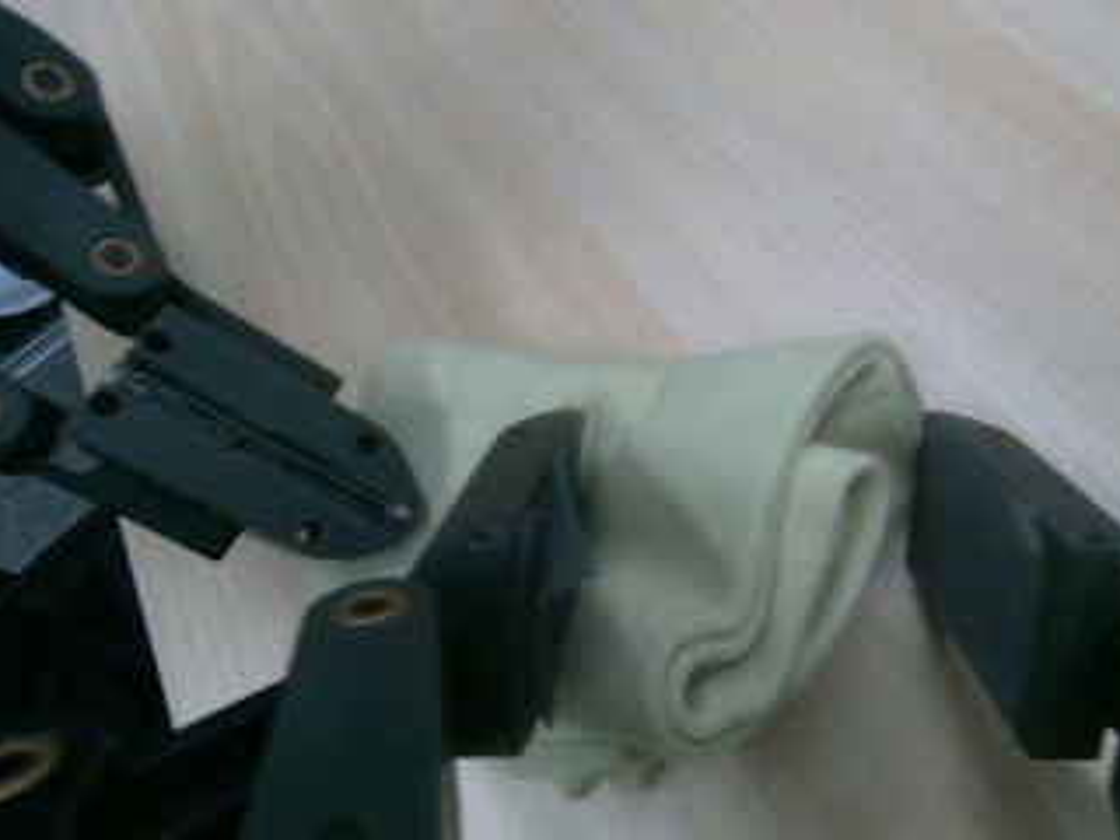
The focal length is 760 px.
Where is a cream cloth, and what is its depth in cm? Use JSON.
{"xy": [712, 551], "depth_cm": 8.1}
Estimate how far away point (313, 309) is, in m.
0.159
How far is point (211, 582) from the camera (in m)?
0.141
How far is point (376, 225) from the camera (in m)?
0.162
